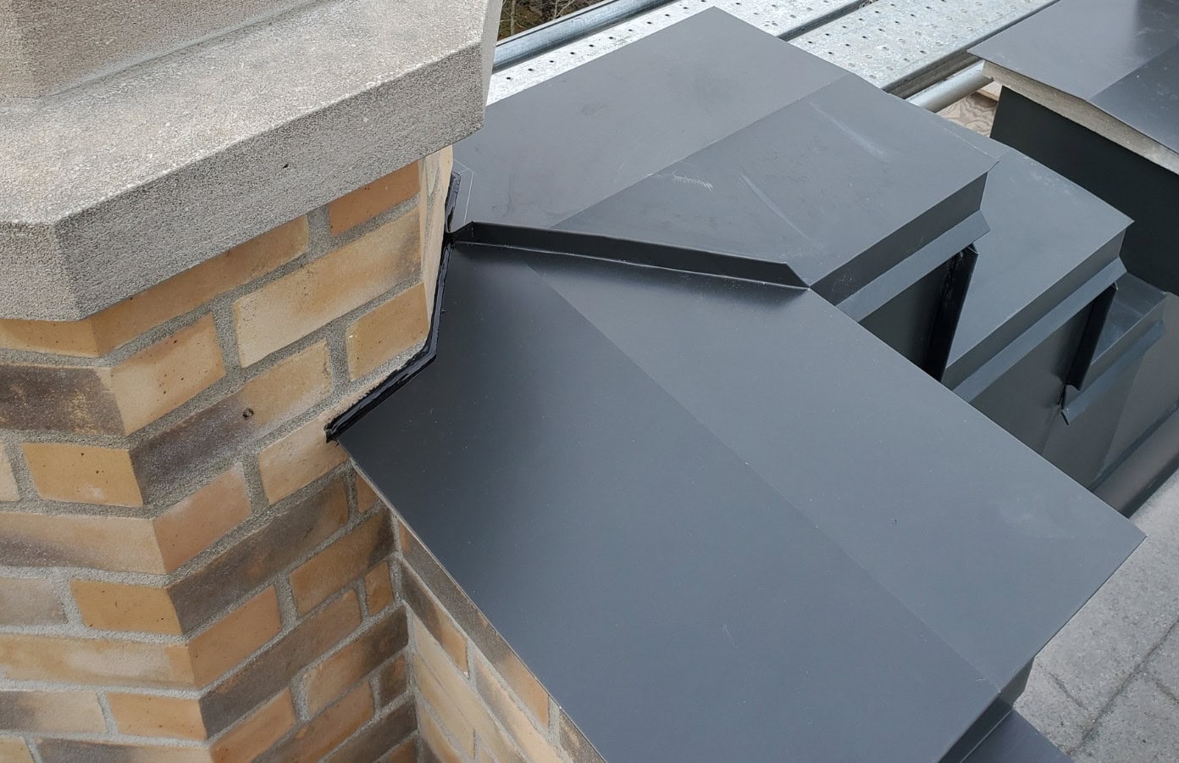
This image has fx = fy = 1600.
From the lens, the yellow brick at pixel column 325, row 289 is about 149.0 centimeters away.
